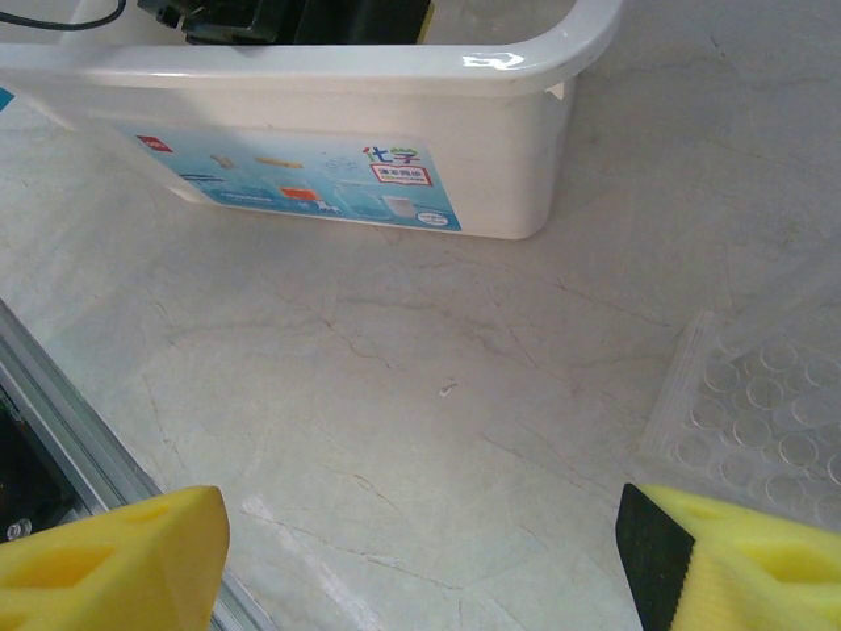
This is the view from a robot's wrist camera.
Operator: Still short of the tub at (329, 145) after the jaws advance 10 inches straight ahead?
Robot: no
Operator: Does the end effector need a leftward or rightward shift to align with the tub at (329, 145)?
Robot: left
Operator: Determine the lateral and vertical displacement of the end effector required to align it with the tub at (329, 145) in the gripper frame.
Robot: left: 1.7 inches and up: 1.5 inches
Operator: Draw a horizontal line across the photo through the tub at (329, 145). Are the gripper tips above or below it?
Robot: below
